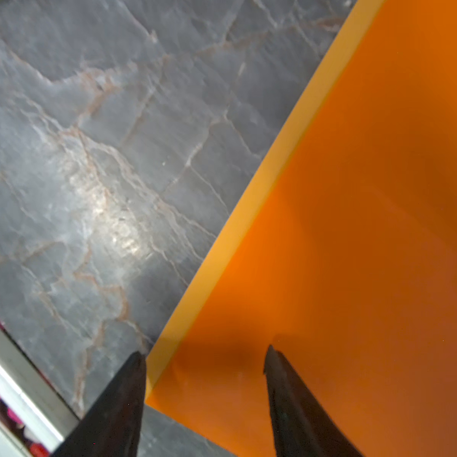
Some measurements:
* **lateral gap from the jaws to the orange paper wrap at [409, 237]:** Right 3.0 in.
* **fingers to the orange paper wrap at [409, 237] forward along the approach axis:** 0.8 in.
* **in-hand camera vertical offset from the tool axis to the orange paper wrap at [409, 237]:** Up 1.6 in.
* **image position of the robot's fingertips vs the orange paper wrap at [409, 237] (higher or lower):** Lower.
